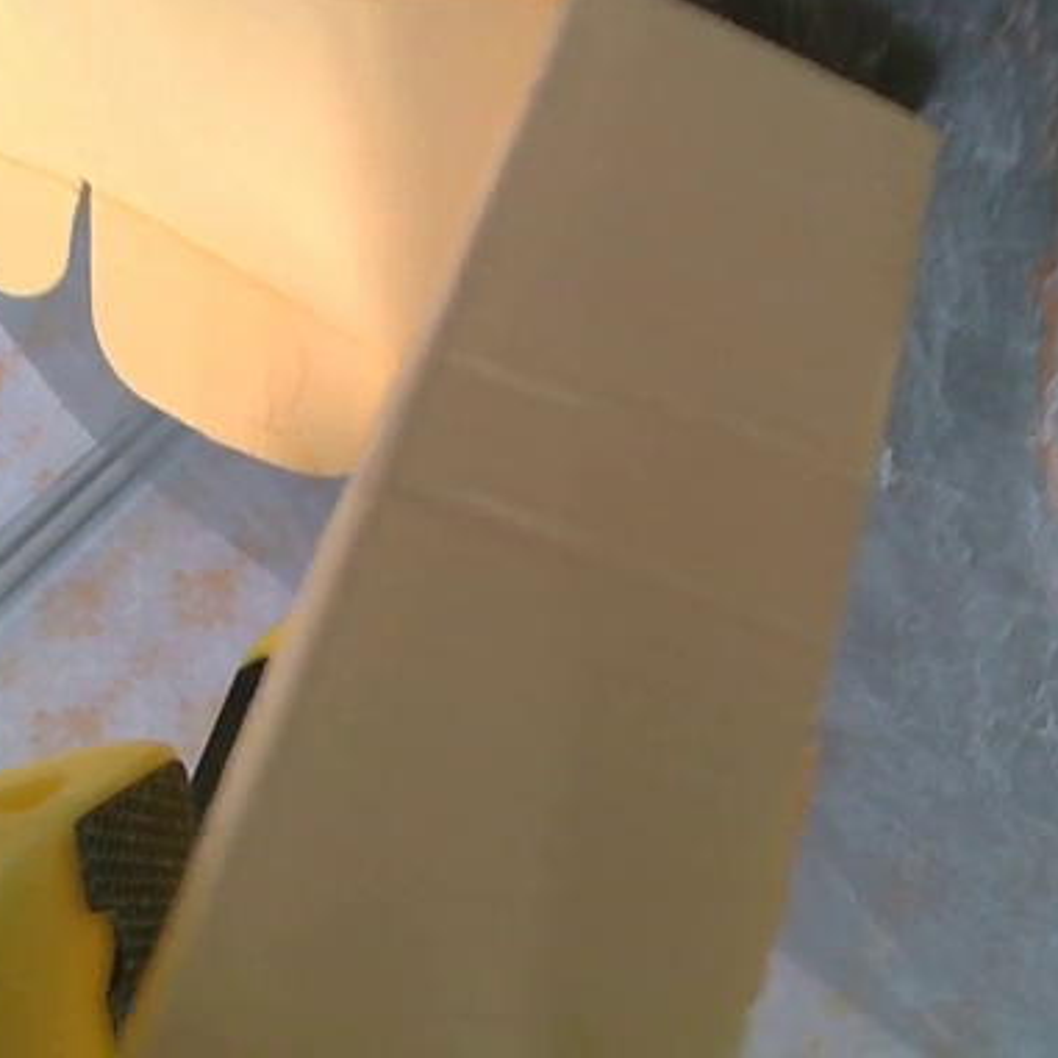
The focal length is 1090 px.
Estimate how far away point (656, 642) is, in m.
0.09
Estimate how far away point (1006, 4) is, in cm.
10.6
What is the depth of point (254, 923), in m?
0.07
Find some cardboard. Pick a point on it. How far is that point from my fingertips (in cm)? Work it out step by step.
Where the fingertips would meet: at (640, 790), depth ≈ 9.3 cm
Cardboard: at (504, 828), depth ≈ 8.1 cm
Forward = object depth - fingertip depth = 8.1 - 9.3 = -1.2 cm
Right of the fingertips ≈ -1.0 cm
Down from the fingertips ≈ -0.2 cm
Distance = √(forward² + right² + down²) = √((-1.2)² + (-1.0)² + (-0.2)²) = 1.6 cm
